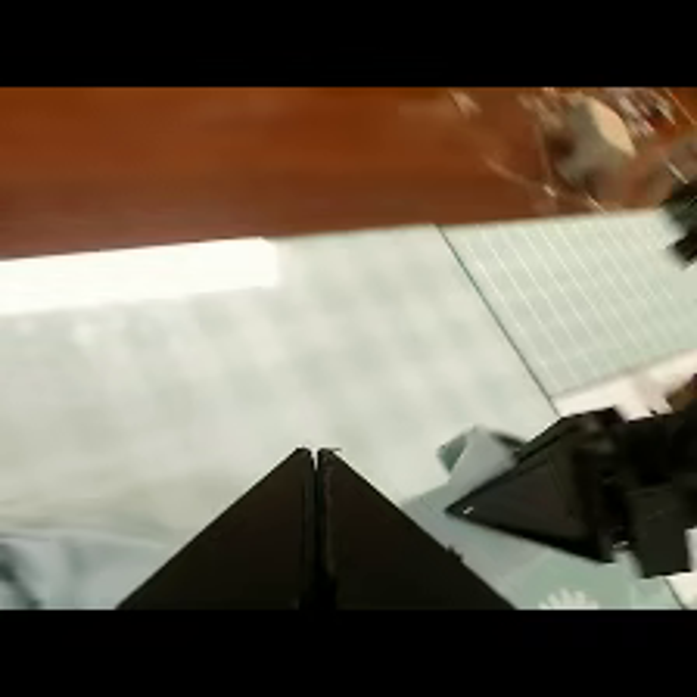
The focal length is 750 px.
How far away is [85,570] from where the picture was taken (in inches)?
21.03

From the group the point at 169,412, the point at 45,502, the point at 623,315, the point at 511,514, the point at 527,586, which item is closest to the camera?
the point at 511,514

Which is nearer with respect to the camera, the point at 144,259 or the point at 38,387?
the point at 38,387

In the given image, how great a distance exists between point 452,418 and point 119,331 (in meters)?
0.363

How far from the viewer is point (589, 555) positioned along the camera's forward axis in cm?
43.1

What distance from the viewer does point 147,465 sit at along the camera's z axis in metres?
0.599

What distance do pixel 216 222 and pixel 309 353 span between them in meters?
0.165

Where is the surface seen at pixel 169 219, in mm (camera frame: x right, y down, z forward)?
(-152, -138, 731)

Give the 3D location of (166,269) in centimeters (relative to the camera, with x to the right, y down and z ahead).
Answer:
(-15.0, -8.7, 70.7)

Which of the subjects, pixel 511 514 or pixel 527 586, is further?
pixel 527 586

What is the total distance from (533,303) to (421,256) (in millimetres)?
183

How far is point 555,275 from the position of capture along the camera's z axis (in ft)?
3.490

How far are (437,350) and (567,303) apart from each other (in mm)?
294

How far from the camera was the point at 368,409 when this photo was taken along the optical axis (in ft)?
2.462

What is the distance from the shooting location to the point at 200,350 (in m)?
0.681

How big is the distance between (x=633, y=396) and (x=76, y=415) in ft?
2.412

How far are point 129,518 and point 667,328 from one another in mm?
907

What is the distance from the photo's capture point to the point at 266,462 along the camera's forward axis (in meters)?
0.657

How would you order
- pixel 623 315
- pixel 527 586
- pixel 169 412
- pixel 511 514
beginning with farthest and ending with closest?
1. pixel 623 315
2. pixel 527 586
3. pixel 169 412
4. pixel 511 514

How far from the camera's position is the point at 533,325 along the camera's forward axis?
0.971 metres

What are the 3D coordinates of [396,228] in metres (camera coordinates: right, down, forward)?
(0.089, -0.164, 0.930)

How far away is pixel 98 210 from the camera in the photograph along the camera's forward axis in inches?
27.30

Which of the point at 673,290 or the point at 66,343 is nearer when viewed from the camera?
the point at 66,343
